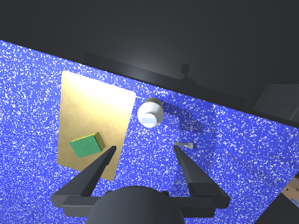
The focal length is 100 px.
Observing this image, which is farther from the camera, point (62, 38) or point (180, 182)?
point (62, 38)

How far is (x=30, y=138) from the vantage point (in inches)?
15.84

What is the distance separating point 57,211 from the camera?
0.501m

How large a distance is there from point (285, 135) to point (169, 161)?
36.3 cm

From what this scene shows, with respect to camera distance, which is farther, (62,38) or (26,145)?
(62,38)

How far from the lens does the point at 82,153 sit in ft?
1.191

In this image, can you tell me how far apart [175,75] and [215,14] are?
0.560m

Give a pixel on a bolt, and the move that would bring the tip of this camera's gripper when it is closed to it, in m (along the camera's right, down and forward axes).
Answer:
(184, 144), offset (0.121, 0.061, 0.208)

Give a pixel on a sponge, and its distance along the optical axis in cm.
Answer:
(87, 144), 35.2 cm

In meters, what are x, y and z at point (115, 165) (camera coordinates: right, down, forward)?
(-0.129, 0.205, 0.401)

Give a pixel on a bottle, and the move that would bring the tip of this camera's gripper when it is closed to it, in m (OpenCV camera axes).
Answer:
[149,117], offset (0.007, -0.035, 0.073)

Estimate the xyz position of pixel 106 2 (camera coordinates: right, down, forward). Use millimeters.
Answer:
(-379, -953, 911)

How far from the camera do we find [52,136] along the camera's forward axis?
0.392 m

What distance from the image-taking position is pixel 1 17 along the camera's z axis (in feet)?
3.315

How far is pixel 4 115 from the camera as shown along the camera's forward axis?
385 millimetres

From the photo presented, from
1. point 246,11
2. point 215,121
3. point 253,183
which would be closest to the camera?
point 215,121

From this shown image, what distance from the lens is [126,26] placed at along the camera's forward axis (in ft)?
3.094

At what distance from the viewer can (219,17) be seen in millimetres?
871

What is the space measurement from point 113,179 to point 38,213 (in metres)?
0.478

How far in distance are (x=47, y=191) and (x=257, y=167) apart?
33.62 inches
